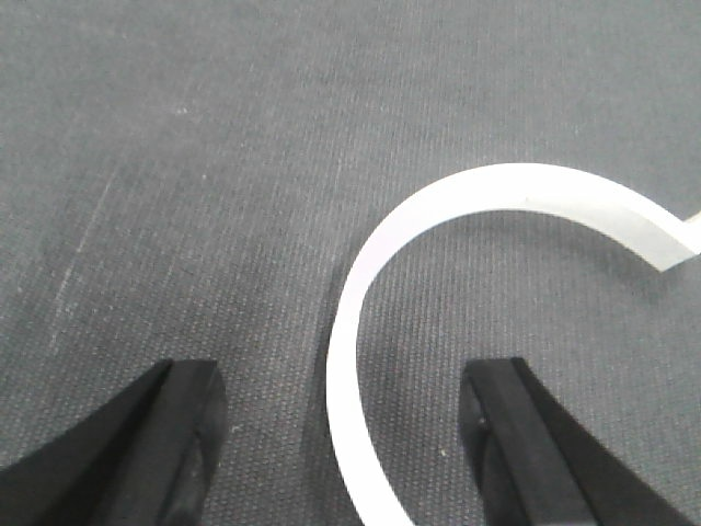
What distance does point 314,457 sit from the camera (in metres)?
0.176

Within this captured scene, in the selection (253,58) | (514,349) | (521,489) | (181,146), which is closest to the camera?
(521,489)

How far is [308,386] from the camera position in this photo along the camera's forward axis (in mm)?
186

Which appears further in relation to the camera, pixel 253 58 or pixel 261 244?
pixel 253 58

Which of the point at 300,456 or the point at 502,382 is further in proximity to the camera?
the point at 300,456

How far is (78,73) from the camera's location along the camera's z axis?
23.6cm

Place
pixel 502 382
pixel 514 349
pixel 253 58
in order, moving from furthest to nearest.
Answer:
pixel 253 58
pixel 514 349
pixel 502 382

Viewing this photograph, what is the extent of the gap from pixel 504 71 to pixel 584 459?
22.6cm

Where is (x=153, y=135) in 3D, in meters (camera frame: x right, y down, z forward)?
(-0.076, -0.043, 0.226)

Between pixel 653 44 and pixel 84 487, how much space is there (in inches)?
12.82

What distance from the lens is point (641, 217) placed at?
0.213 metres

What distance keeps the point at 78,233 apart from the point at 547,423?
0.176 metres

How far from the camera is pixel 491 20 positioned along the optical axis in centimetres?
28.3

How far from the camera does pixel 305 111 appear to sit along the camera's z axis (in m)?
0.241

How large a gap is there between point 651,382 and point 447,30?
0.185 m

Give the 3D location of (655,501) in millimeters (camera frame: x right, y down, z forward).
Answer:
(39, 33, 68)

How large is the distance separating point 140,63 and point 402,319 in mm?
161

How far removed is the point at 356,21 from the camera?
0.271 metres

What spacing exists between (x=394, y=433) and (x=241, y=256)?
0.273 feet

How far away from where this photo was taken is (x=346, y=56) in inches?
10.22

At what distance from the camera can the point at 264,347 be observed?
19.1 cm

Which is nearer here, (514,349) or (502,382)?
(502,382)

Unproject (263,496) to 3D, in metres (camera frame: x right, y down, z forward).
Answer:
(-0.023, 0.080, 0.169)
